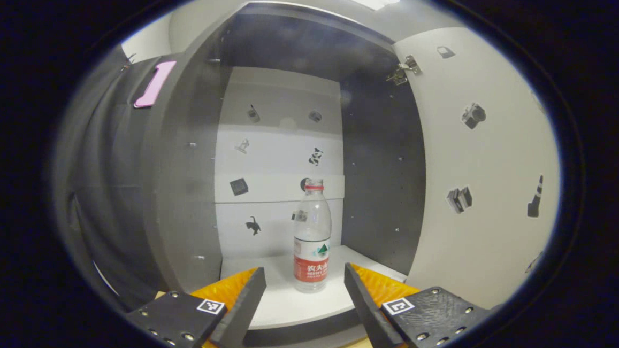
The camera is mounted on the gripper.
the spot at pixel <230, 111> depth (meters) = 0.391
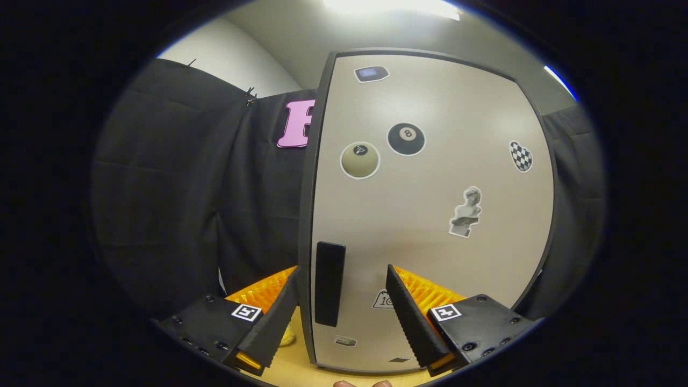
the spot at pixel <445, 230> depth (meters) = 0.163
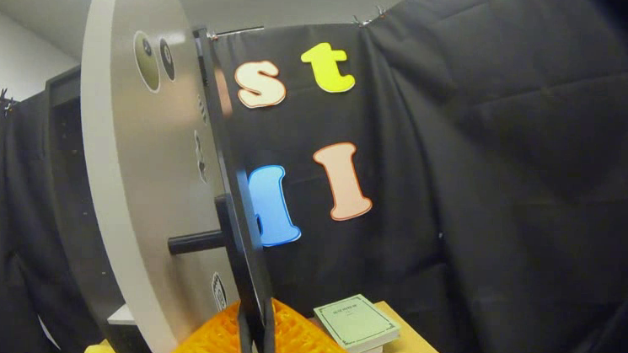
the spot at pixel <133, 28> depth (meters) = 0.091
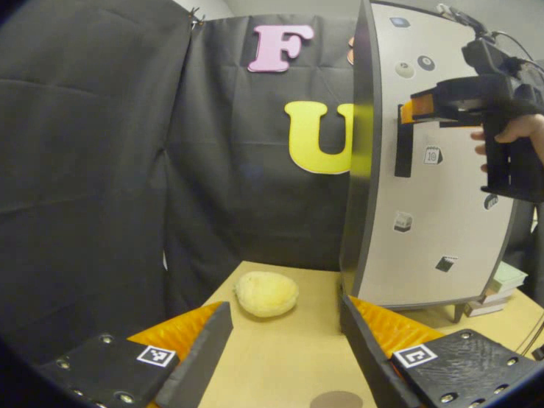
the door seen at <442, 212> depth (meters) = 0.390
